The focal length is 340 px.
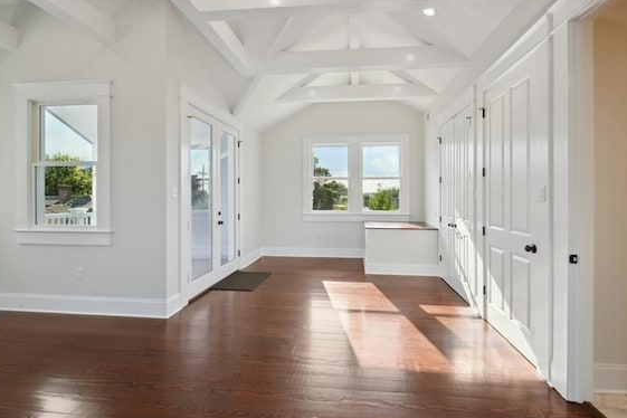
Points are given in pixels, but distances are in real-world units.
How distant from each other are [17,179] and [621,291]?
539 cm

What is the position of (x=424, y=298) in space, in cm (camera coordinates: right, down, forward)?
(131, 105, 400)

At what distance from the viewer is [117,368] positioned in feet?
8.29

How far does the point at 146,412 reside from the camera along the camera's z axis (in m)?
2.01

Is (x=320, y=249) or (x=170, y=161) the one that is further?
(x=320, y=249)

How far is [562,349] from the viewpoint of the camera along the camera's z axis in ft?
6.68

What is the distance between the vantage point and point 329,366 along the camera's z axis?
8.09ft

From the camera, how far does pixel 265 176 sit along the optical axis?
23.3ft

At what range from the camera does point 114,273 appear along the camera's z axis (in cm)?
365

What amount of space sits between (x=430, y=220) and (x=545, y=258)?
3723 millimetres

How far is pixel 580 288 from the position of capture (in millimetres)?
1937

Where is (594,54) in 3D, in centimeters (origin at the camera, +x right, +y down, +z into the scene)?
(174, -96, 202)

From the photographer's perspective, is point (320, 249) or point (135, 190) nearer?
point (135, 190)

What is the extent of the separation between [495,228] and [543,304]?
868mm

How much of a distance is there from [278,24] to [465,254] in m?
3.38

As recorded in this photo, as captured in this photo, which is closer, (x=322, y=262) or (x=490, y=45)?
(x=490, y=45)

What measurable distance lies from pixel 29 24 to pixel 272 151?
159 inches

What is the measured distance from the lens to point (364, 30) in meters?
4.22

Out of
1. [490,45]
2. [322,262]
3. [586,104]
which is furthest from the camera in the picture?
[322,262]

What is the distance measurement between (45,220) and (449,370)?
4180 millimetres

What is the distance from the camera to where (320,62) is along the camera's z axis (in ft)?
13.7

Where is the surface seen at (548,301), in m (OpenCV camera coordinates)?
(1.52, 0.60, 2.16)

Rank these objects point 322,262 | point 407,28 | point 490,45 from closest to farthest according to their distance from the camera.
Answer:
point 490,45, point 407,28, point 322,262
